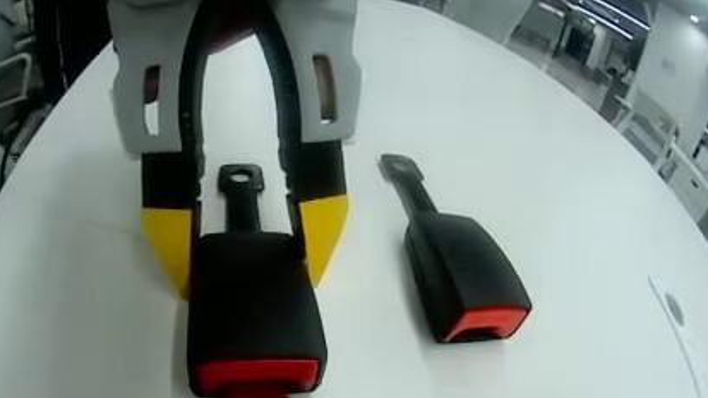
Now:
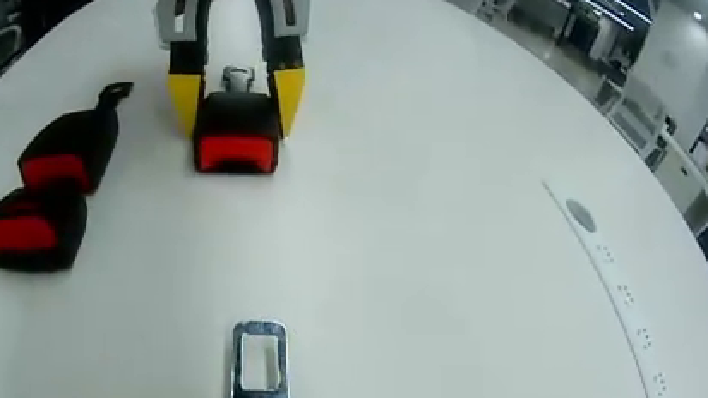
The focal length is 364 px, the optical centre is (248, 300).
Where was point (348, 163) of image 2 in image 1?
[545, 311]
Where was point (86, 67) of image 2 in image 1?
hidden
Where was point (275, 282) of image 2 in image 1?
out of view
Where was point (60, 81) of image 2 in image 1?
hidden
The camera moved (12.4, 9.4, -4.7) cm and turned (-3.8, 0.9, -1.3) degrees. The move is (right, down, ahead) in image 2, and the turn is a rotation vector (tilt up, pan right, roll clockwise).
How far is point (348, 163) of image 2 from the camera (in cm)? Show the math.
Same point in image 1: (545, 311)
Lens distortion: too large to triangulate
Depth ≈ 23.2 cm
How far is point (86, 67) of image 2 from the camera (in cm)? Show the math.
Same point in image 1: hidden, so can't triangulate
Depth ≈ 31.8 cm
